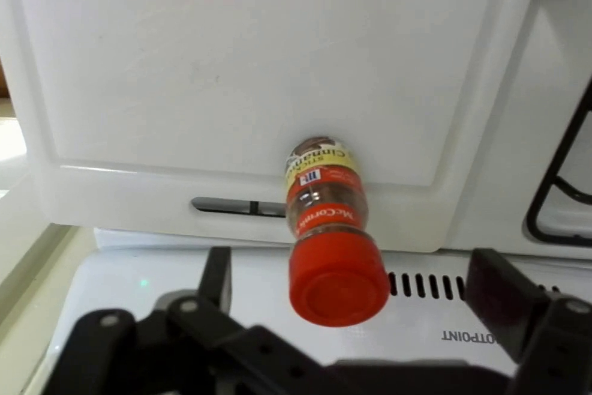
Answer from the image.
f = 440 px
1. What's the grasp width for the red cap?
4.1 cm, roughly.
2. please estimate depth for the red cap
It's about 17.8 cm away.
